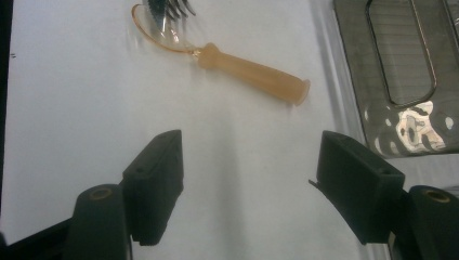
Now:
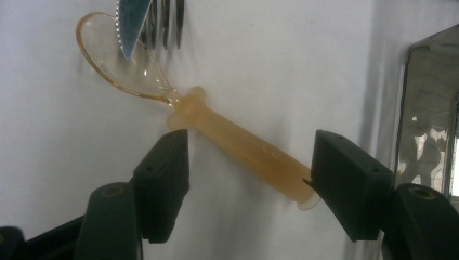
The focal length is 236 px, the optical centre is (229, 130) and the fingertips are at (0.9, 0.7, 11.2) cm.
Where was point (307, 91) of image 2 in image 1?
[279, 36]
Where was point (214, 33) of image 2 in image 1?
[209, 11]
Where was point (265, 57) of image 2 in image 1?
[246, 20]
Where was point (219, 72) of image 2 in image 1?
[219, 32]
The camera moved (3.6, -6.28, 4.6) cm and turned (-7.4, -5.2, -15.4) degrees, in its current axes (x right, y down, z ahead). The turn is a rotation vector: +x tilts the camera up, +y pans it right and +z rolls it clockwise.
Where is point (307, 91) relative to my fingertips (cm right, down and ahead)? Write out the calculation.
Same point in image 1: (279, 36)
Lens distortion: small
Without the rotation = (279, 36) rotated by (7.4, 5.2, 15.4) degrees = (335, 17)
Parallax in y = 17 - 91 = -74 px
Pixels from centre = 17 - 130 = -113 px
Depth = (focal length * move down - pixels from centre * move ahead) / parallax = (236 * (-6.28) - (-113) * 4.6) / (-74) = (-1482.08 - (-519.8)) / (-74) = -962.28 / (-74) = 13.0 cm
Right of the camera = (x - centre x) * depth / focal length = (307 - 229) * 13.0 / 236 = 4.3 cm
Down from the camera = (y - centre y) * depth / focal length = (91 - 130) * 13.0 / 236 = -2.1 cm
Offset = (right, down, depth) - fingertips = (4.3, -2.1, 13.0) - (0.9, 0.7, 11.2) = (3.4, -2.8, 1.8) cm
Between the fingers? no
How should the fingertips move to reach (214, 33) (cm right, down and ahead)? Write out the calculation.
Same point in image 1: (209, 11)
Lens distortion: small
Without the rotation = (209, 11) rotated by (7.4, 5.2, 15.4) degrees = (269, -28)
Parallax in y = -28 - 33 = -61 px
Pixels from centre = -28 - 130 = -158 px
Depth = (focal length * move down - pixels from centre * move ahead) / parallax = (236 * (-6.28) - (-158) * 4.6) / (-61) = (-1482.08 - (-726.8)) / (-61) = -755.28 / (-61) = 12.4 cm
Right of the camera = (x - centre x) * depth / focal length = (214 - 229) * 12.4 / 236 = -0.8 cm
Down from the camera = (y - centre y) * depth / focal length = (33 - 130) * 12.4 / 236 = -5.1 cm
Offset = (right, down, depth) - fingertips = (-0.8, -5.1, 12.4) - (0.9, 0.7, 11.2) = (-1.7, -5.8, 1.2) cm
Between the fingers? no
